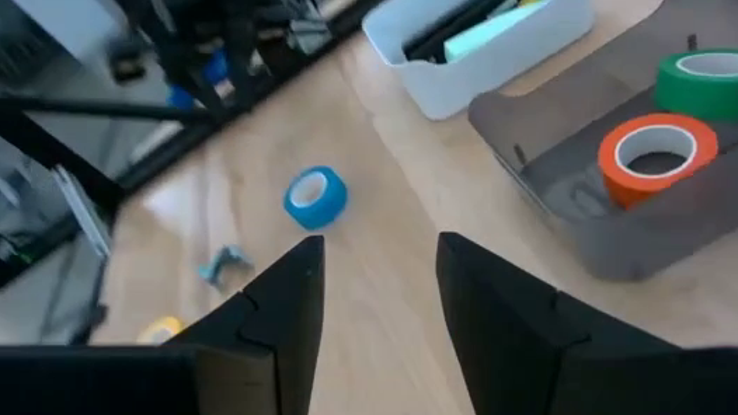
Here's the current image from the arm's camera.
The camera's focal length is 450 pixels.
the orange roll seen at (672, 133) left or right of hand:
Right.
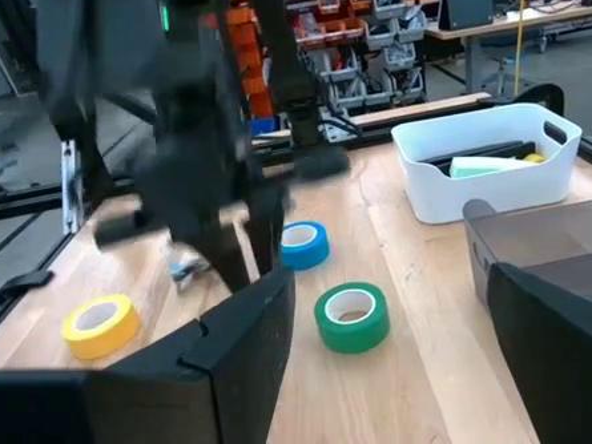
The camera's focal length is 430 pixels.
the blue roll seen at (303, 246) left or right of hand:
Left.
